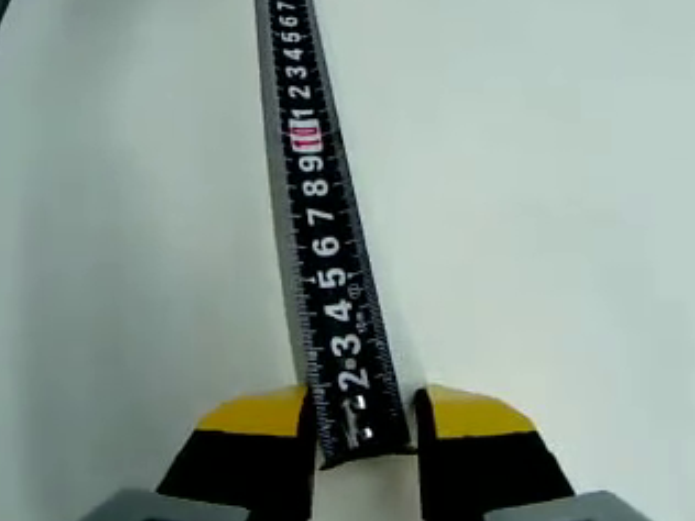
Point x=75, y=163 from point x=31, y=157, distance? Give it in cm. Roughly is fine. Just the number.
3

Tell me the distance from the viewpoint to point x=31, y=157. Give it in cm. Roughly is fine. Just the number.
16

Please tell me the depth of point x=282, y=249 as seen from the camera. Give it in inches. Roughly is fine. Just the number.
6

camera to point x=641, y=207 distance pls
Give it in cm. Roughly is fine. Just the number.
15

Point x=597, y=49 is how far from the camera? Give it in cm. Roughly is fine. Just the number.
18

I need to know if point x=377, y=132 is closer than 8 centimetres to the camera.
no

